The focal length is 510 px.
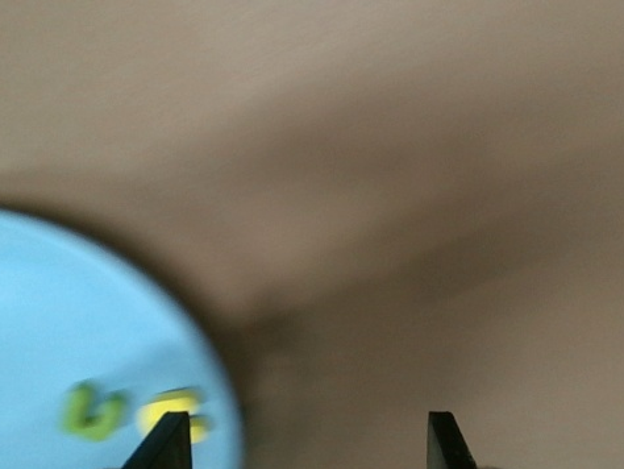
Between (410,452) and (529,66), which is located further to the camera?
(410,452)

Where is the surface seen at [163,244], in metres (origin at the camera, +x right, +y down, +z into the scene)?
(-0.059, 0.004, 0.208)

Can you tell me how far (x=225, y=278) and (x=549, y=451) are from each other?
0.169m

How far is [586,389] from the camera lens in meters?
0.219

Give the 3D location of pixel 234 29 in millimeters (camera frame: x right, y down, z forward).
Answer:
(-27, -73, 182)

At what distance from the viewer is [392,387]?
224mm

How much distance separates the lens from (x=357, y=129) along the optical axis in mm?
191

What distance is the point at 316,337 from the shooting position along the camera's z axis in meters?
0.218

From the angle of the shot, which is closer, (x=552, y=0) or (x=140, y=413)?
(x=552, y=0)

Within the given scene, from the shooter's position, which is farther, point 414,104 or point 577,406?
point 577,406

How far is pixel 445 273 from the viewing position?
0.206 m

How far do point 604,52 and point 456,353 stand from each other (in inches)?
5.17

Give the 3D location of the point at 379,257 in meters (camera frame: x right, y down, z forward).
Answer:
(0.028, 0.009, 0.205)

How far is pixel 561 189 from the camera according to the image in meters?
0.193

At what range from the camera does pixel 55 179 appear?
20.3 cm

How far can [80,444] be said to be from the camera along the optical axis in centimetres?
23.6

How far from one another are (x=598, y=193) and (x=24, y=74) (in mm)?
221

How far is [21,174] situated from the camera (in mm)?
203

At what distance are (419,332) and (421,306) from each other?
0.49 inches

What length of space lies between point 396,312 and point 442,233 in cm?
3.9

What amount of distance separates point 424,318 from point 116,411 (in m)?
0.140
